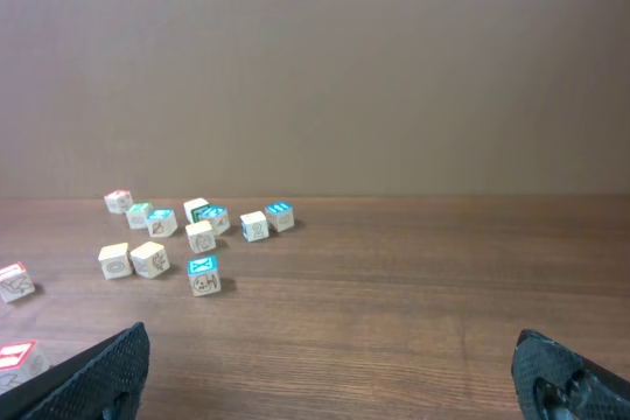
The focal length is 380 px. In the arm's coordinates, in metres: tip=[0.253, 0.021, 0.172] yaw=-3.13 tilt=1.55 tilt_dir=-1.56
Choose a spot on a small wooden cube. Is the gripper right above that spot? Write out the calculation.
Small wooden cube: at (149, 257)
Going straight down, the gripper lands: below the image
Gap right in the image ≈ -0.226 m
Gap up in the image ≈ 0.307 m
Image right, in the arm's axes = (cos(yaw), sin(yaw)) = (cos(-3.13), sin(-3.13)) = (-1.000, -0.012)
Image up, in the arm's axes = (-sin(yaw), cos(yaw)) = (0.012, -1.000)
Move = gap right · image right + gap up · image up = -0.226 · (-1.000, -0.012) + 0.307 · (0.012, -1.000) = (0.230, -0.304) m
Goal = tip + move = (0.253, 0.021) + (0.230, -0.304) = (0.483, -0.283) m
Length of the move = √(0.230² + (-0.304)²) = 0.381 m
Lined up (within 0.02 m)? 0.381 ≥ 0.02, so no
